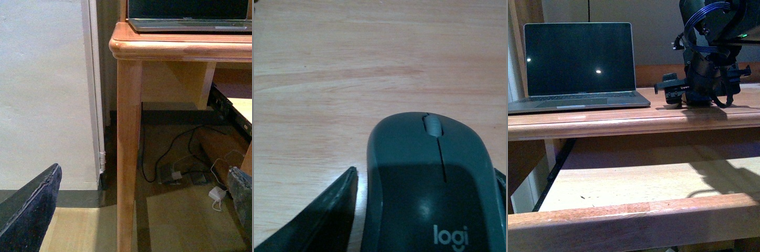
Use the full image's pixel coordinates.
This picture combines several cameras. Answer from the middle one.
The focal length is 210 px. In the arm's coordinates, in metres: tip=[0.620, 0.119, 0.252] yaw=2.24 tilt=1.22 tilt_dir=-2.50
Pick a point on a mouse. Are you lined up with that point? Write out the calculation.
Mouse: at (432, 183)
Where the gripper would land if it went straight down: (419, 175)
Offset right in the picture ~ 0.002 m
Offset up in the picture ~ -0.012 m
Picture right, in the arm's axes = (cos(yaw), sin(yaw)) = (cos(2.24), sin(2.24)) = (-0.620, 0.784)
Picture up, in the arm's axes = (-sin(yaw), cos(yaw)) = (-0.784, -0.620)
Move = offset right * picture right + offset up * picture up = 0.002 * (-0.620, 0.784) + (-0.012) * (-0.784, -0.620) = (0.008, 0.009) m
Target = tip + move = (0.620, 0.119) + (0.008, 0.009) = (0.628, 0.128) m
Length of the move = sqrt(0.008**2 + 0.009**2) = 0.012 m
Lined up (within 0.02 m)? 0.012 < 0.02, so yes
